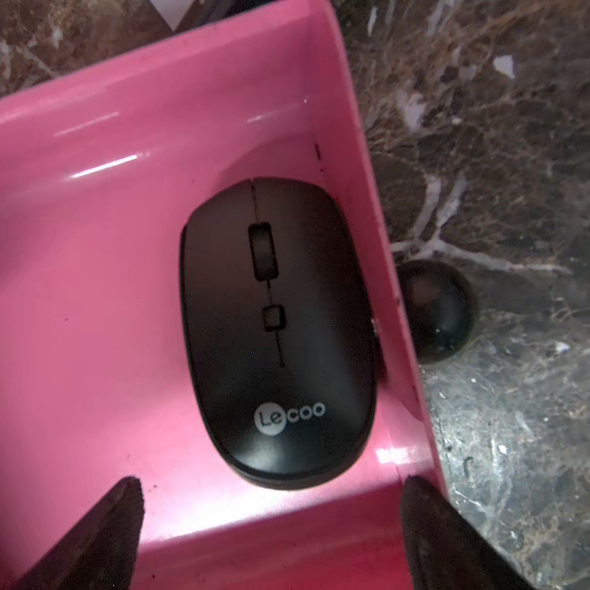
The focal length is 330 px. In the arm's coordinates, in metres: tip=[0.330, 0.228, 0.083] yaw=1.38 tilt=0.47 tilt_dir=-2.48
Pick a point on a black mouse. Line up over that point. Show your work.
Black mouse: at (275, 298)
Spot straight below the gripper: (323, 391)
Offset right in the picture ≈ -0.004 m
Offset up in the picture ≈ 0.050 m
Picture right, in the arm's axes = (cos(yaw), sin(yaw)) = (cos(1.38), sin(1.38)) = (0.190, 0.982)
Picture up, in the arm's axes = (-sin(yaw), cos(yaw)) = (-0.982, 0.190)
Move = offset right × picture right + offset up × picture up = -0.004 × (0.190, 0.982) + 0.050 × (-0.982, 0.190) = (-0.050, 0.006) m
Target = tip + move = (0.330, 0.228) + (-0.050, 0.006) = (0.280, 0.234) m
Length of the move = √((-0.050)² + 0.006²) = 0.050 m
Lined up to begin with (within 0.02 m)? 0.050 ≥ 0.02, so no
